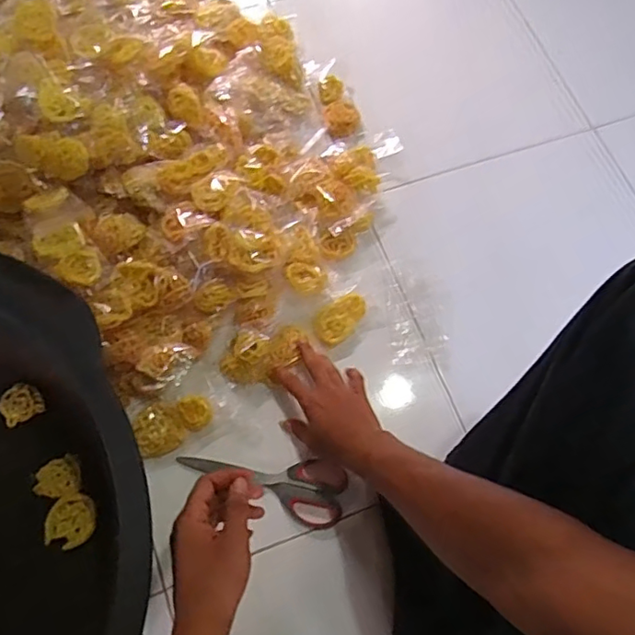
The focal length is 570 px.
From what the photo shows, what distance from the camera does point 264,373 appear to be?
0.700 meters

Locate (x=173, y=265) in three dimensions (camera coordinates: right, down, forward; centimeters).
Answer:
(-17.9, -6.5, 70.5)

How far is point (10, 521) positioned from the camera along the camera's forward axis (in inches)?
26.54

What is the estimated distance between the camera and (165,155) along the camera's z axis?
0.763m

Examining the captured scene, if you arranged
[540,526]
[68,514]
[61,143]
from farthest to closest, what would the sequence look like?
[61,143] > [68,514] > [540,526]

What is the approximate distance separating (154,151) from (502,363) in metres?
0.684

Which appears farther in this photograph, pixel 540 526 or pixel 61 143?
pixel 61 143

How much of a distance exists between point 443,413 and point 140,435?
0.369 m

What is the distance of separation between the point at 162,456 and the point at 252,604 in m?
0.193

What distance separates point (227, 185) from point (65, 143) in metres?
0.209

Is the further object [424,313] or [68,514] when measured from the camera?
[424,313]

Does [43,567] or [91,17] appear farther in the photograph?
[91,17]

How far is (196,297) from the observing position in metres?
0.709

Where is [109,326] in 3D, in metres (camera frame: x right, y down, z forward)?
(-0.242, 0.010, 0.660)

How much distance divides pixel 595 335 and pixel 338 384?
32.0cm

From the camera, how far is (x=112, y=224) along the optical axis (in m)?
0.708

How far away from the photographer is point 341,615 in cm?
63.2

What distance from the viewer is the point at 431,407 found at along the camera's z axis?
27.86 inches

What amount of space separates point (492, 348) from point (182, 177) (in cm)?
61.6

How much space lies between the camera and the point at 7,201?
2.398ft

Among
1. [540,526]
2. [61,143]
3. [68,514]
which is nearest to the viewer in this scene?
[540,526]

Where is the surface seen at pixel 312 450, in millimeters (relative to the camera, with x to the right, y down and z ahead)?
(-6, 154, 657)

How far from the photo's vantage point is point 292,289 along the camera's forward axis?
2.435ft
